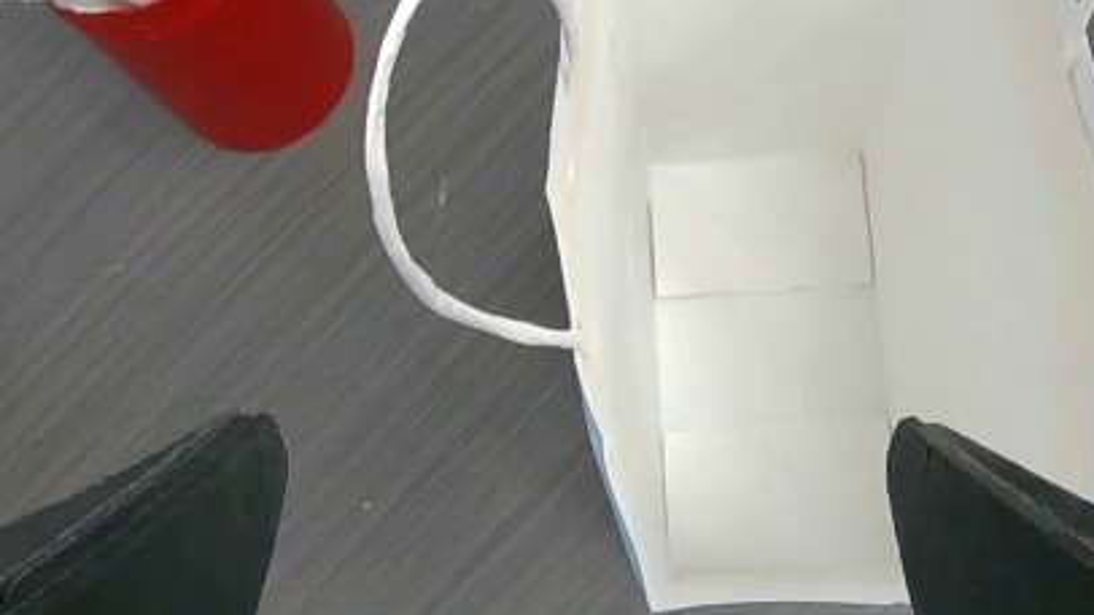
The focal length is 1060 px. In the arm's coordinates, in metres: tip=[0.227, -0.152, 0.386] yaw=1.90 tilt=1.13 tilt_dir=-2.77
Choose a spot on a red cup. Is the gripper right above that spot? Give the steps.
Red cup: at (241, 49)
Where the gripper would land: (627, 494)
Error right in the picture ≈ -0.182 m
Error up in the picture ≈ 0.213 m
Picture right, in the arm's axes = (cos(yaw), sin(yaw)) = (cos(1.90), sin(1.90)) = (-0.323, 0.946)
Picture up, in the arm's axes = (-sin(yaw), cos(yaw)) = (-0.946, -0.323)
Move = error right × picture right + error up × picture up = -0.182 × (-0.323, 0.946) + 0.213 × (-0.946, -0.323) = (-0.143, -0.241) m
Target = tip + move = (0.227, -0.152) + (-0.143, -0.241) = (0.084, -0.393) m
Length of the move = √((-0.143)² + (-0.241)²) = 0.280 m
Lined up (within 0.02 m)? 0.280 ≥ 0.02, so no
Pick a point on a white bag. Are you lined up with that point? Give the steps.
White bag: at (839, 176)
Where the gripper would land: (627, 494)
Error right in the picture ≈ 0.096 m
Error up in the picture ≈ 0.178 m
Picture right, in the arm's axes = (cos(yaw), sin(yaw)) = (cos(1.90), sin(1.90)) = (-0.323, 0.946)
Picture up, in the arm's axes = (-sin(yaw), cos(yaw)) = (-0.946, -0.323)
Move = error right × picture right + error up × picture up = 0.096 × (-0.323, 0.946) + 0.178 × (-0.946, -0.323) = (-0.199, 0.033) m
Target = tip + move = (0.227, -0.152) + (-0.199, 0.033) = (0.028, -0.119) m
Length of the move = √((-0.199)² + 0.033²) = 0.202 m
Lined up (within 0.02 m)? 0.202 ≥ 0.02, so no
